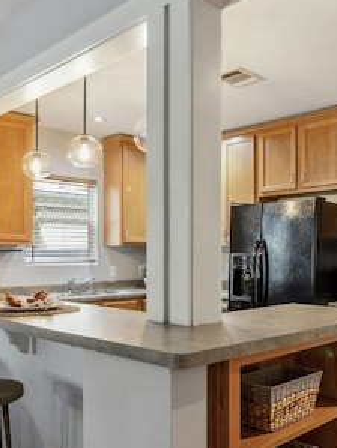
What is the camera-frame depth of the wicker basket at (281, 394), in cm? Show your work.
Edge pixels: (240, 392), (319, 392)
Physical span across the line of sight ≈ 25.7 cm
Apparent span = 319 - 240 = 79 px
Focal length ≈ 490 px
Distance = focal length × physical span / apparent span = 490 × 25.7 / 79 = 159.4 cm
